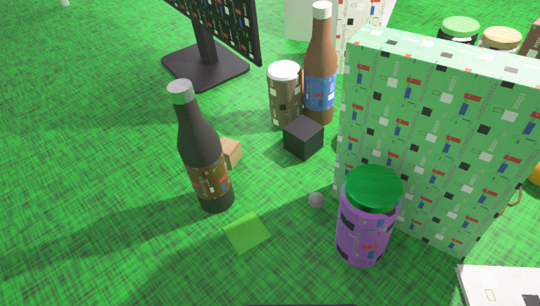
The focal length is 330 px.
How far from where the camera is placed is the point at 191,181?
1.598ft

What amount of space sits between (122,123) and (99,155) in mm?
95

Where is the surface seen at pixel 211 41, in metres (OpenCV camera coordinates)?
(-0.145, -0.274, 0.803)

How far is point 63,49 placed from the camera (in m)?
0.99

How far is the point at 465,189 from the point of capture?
37.0 cm

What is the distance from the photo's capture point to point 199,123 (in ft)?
1.38

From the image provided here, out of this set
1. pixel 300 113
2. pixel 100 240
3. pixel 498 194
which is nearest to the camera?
pixel 498 194

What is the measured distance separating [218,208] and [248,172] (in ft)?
0.31

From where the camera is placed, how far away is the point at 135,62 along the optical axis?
35.55 inches

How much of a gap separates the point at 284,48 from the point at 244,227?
555 mm

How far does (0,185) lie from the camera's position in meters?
0.62

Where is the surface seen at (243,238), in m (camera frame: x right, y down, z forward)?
(-0.040, 0.131, 0.498)

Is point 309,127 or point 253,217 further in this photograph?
point 309,127

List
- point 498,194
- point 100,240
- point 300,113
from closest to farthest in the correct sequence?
point 498,194 → point 100,240 → point 300,113

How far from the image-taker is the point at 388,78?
0.34 metres

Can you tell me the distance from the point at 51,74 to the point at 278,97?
0.69m

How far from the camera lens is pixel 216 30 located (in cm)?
67.9

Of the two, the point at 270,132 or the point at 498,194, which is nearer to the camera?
the point at 498,194

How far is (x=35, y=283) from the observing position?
477 millimetres

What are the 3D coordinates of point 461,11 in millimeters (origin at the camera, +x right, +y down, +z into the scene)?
(558, -412, 950)

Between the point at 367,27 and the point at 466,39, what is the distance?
445mm

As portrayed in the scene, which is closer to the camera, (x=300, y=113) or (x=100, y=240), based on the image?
(x=100, y=240)

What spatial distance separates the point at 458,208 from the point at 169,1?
801 mm
